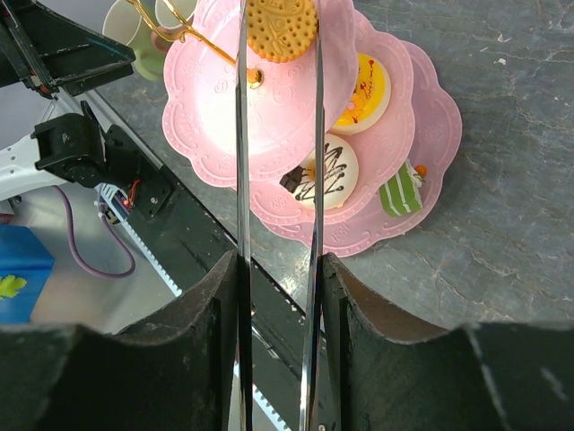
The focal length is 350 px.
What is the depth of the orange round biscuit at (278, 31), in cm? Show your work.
True span ≈ 4.2 cm
Opposite edges: (248, 31), (316, 31)
Apparent span = 316 - 248 = 68 px
Distance = focal length · true span / apparent span = 350 · 4.2 / 68 = 21.6 cm
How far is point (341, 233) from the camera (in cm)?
41.2
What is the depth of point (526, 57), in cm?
35.1
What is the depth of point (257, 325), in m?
0.458
